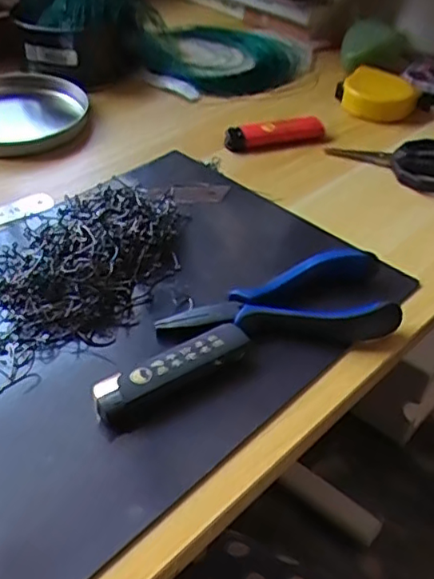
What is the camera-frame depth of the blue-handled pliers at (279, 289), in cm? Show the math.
Edge pixels: (160, 319), (392, 333)
Actual span across the line of sight ≈ 12.0 cm
Span in the image = √((392 − 160)² + (333 − 319)²) = 232 px
Focal length ≈ 600 px
Depth = focal length × actual span ÷ span in the image = 600 × 12.0 ÷ 232 = 31.0 cm
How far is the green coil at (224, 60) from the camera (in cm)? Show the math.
Edge pixels: (139, 51), (307, 61)
Actual span across the line of sight ≈ 15.6 cm
Span in the image = √((307 − 139)² + (61 − 51)²) = 168 px
Depth = focal length × actual span ÷ span in the image = 600 × 15.6 ÷ 168 = 55.7 cm
